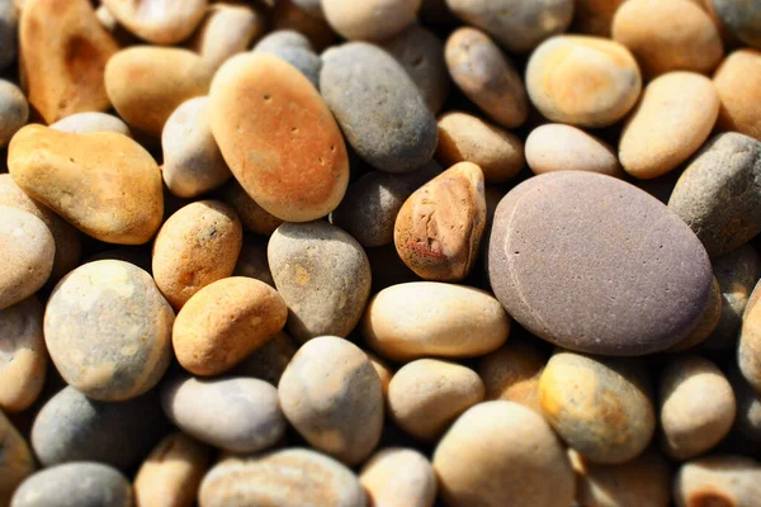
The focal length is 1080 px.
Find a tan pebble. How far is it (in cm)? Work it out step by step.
Pixel: (278, 138)
Opposite edges: (232, 57), (324, 216)
Size in pixels = sqrt((324 - 232)**2 + (216 - 57)**2) = 184 px
Physical size ~ 4.9 cm
Depth = focal length * physical size / size in pixels = 1080 * 4.9 / 184 = 28.8 cm
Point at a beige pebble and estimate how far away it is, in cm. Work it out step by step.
Pixel: (669, 124)
Opposite edges: (629, 173), (705, 77)
Size in pixels = sqrt((705 - 629)**2 + (173 - 77)**2) = 122 px
Physical size ~ 3.4 cm
Depth = focal length * physical size / size in pixels = 1080 * 3.4 / 122 = 30.1 cm
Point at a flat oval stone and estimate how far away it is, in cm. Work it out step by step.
Pixel: (598, 265)
Opposite edges: (494, 224), (704, 308)
Size in pixels = sqrt((704 - 494)**2 + (308 - 224)**2) = 226 px
Physical size ~ 5.9 cm
Depth = focal length * physical size / size in pixels = 1080 * 5.9 / 226 = 28.2 cm
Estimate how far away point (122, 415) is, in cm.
27.3
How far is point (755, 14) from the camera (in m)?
0.309
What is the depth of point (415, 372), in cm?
27.5
